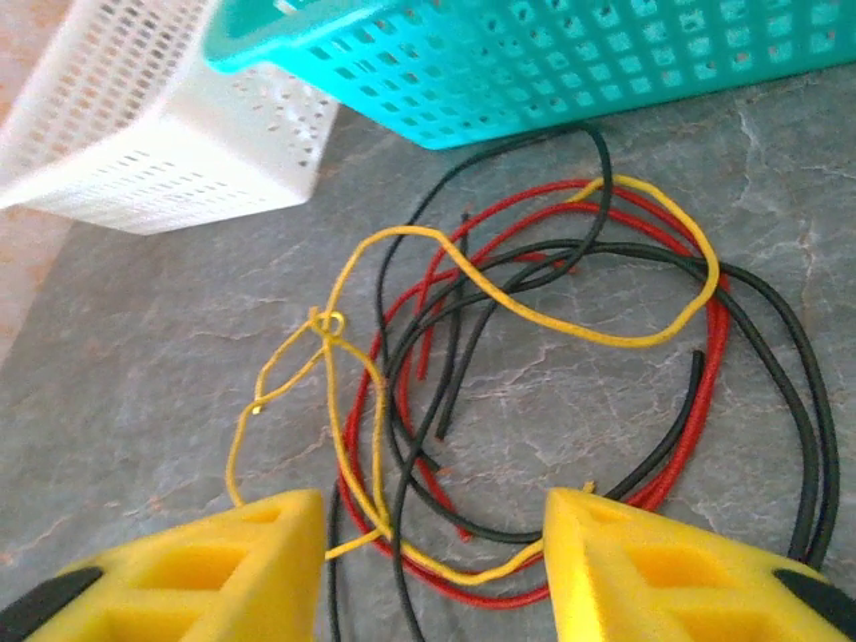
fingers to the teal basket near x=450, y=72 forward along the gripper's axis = 6 inches.
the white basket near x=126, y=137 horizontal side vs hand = Left.
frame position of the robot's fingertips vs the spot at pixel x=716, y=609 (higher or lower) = Higher.
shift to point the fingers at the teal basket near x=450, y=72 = 0 inches right, 3 inches up.
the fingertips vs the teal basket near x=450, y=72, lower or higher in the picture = Lower.
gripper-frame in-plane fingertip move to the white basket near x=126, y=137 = 5 inches left, 2 inches up.
